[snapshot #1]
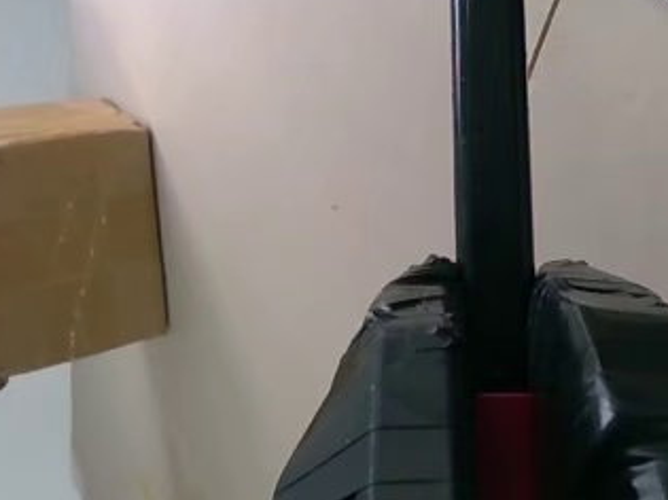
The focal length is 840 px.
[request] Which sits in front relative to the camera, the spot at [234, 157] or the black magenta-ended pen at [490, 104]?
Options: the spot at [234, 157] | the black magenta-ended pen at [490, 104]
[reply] the black magenta-ended pen at [490, 104]
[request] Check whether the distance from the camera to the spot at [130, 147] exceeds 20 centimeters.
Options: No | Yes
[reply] Yes
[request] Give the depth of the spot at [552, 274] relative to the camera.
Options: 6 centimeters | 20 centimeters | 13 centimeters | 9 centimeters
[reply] 9 centimeters
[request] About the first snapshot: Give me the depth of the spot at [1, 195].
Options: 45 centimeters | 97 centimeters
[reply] 45 centimeters
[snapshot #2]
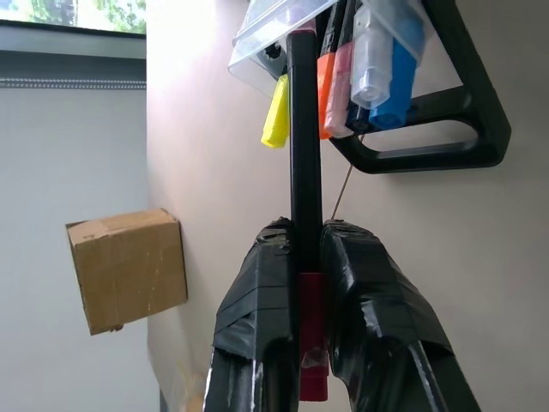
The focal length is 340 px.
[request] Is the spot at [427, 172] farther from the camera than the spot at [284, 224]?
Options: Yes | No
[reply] Yes
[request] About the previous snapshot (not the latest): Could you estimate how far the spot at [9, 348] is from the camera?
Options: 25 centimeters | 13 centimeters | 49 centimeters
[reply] 49 centimeters
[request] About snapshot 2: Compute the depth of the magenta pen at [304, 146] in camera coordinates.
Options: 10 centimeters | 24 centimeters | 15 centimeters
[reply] 10 centimeters
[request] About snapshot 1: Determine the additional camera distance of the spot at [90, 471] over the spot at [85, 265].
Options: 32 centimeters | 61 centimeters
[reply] 32 centimeters
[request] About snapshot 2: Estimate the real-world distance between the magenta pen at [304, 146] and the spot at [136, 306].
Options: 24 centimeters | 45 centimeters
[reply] 45 centimeters
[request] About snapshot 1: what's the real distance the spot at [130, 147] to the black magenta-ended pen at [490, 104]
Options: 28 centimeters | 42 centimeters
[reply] 42 centimeters
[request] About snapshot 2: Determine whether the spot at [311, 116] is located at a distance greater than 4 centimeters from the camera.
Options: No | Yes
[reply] Yes
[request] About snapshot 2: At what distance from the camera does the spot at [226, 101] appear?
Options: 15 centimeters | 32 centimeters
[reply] 32 centimeters
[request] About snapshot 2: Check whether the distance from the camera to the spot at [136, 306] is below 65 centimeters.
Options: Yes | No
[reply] Yes
